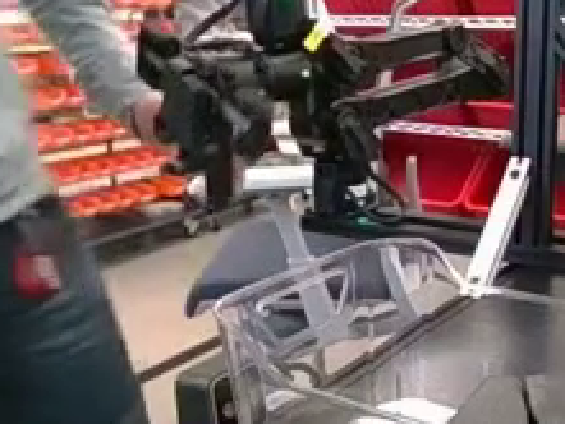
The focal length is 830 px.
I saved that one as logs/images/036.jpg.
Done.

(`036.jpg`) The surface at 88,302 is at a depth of 83 cm.
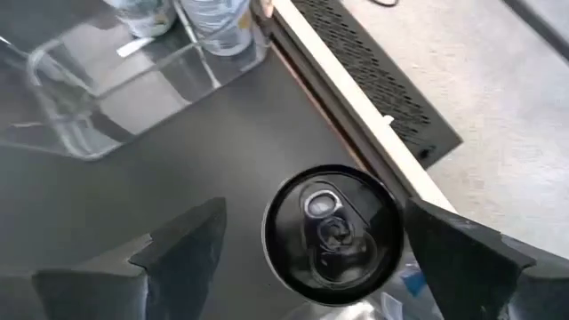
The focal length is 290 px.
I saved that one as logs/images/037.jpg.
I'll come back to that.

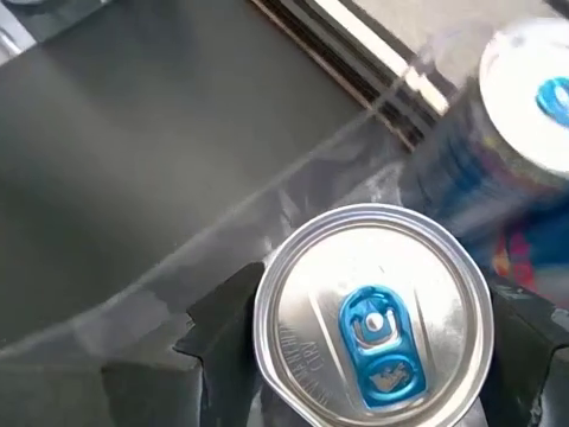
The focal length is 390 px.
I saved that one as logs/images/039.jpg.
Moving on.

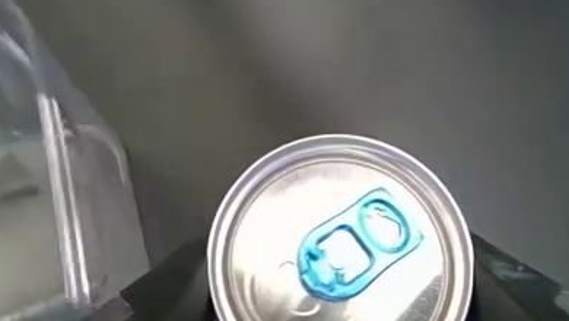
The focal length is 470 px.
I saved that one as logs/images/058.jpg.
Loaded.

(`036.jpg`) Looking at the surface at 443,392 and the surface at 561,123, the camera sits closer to the surface at 443,392.
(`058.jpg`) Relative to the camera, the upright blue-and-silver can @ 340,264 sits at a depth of 9 cm.
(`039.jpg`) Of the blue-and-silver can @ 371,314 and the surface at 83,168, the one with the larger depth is the surface at 83,168.
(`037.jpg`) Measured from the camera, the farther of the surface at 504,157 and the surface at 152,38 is the surface at 504,157.
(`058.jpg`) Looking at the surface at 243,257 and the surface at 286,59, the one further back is the surface at 286,59.
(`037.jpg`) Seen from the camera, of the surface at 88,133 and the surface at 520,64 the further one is the surface at 520,64.
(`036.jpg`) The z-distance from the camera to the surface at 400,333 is 63 cm.
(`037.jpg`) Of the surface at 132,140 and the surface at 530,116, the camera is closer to the surface at 132,140.
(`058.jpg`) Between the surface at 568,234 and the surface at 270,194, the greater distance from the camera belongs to the surface at 568,234.
